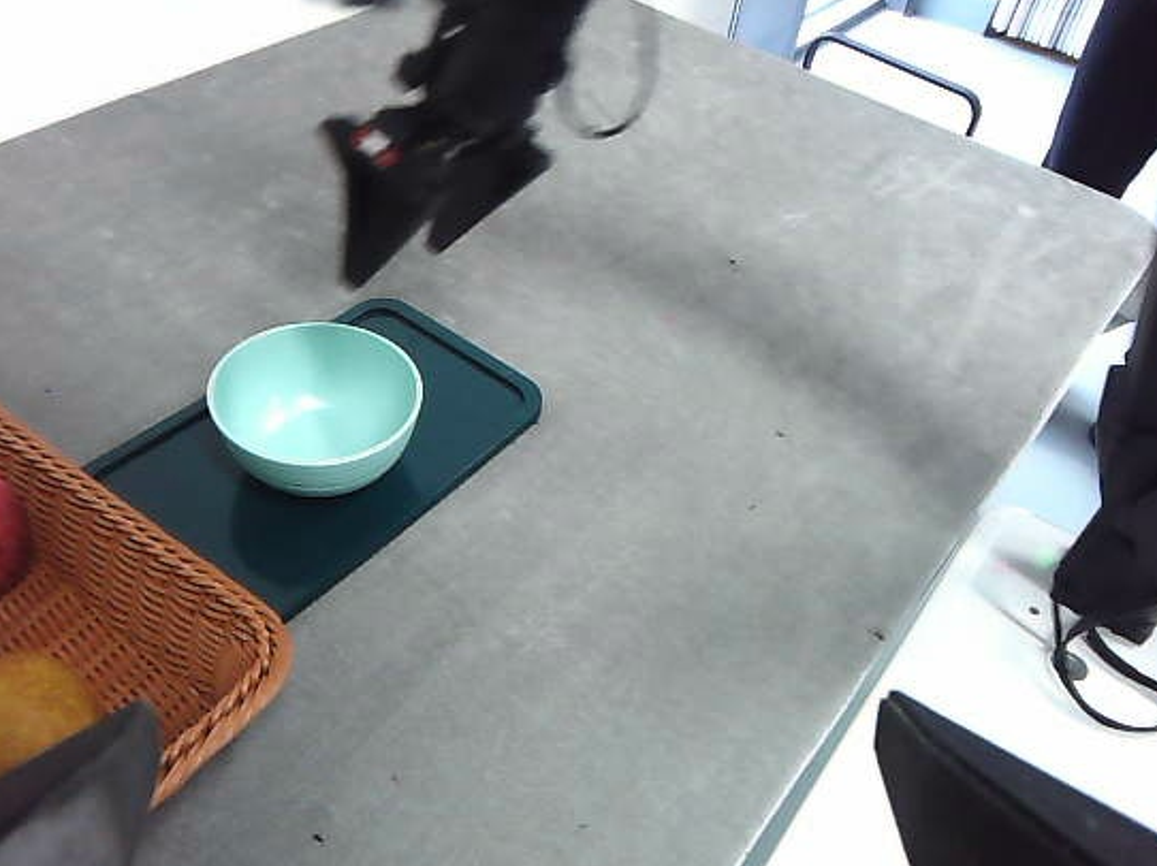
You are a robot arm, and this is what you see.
Q: Checking: how far is the yellowish fruit at (18, 711) from my camera right now, in metres? Number only.
A: 0.410
Q: depth from camera for the teal bowl at (317, 402)
Report lengths in metres. Number only.
A: 0.614
Q: Which one is closer to the lens, the plate at (466, 406) or the wicker basket at (146, 598), in this image?
A: wicker basket
Q: open gripper how much for the teal bowl at (317, 402), in metres? Number only.
A: 0.120
